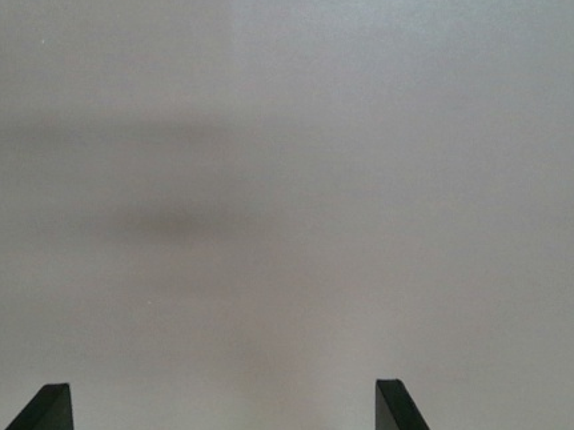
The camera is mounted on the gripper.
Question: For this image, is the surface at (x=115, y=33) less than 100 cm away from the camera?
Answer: yes

